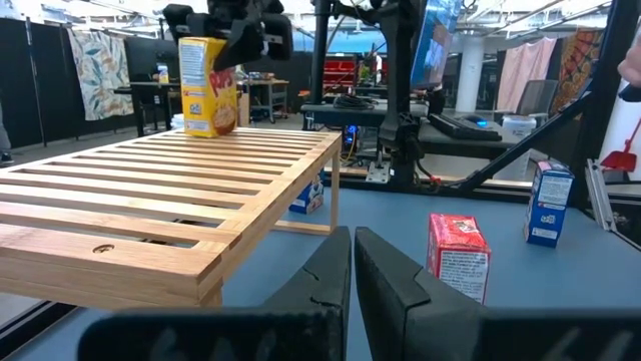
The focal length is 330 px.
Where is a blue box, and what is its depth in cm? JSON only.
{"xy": [553, 175], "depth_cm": 48.8}
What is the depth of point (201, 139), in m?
0.417
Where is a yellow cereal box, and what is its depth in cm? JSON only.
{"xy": [207, 85], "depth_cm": 41.3}
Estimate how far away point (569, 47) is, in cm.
443.4
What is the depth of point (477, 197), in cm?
72.5
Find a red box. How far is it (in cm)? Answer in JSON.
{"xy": [457, 245], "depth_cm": 26.5}
